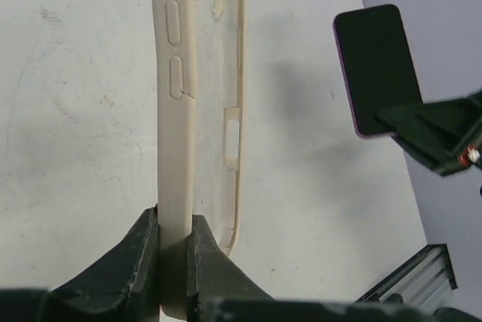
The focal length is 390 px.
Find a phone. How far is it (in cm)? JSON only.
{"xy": [376, 63], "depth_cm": 41.7}
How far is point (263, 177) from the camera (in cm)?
51.5
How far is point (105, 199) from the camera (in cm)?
38.4
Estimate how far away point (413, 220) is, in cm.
73.2
